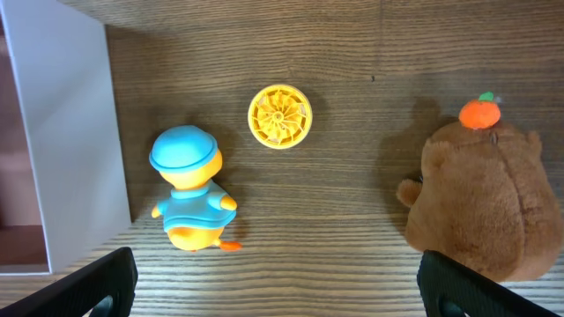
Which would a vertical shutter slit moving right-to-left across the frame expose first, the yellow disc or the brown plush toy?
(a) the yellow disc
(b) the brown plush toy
(b) the brown plush toy
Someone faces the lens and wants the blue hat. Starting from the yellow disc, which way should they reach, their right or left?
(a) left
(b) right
(b) right
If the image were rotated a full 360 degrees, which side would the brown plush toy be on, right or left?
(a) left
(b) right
(b) right
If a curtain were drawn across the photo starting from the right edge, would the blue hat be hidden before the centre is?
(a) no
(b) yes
(a) no
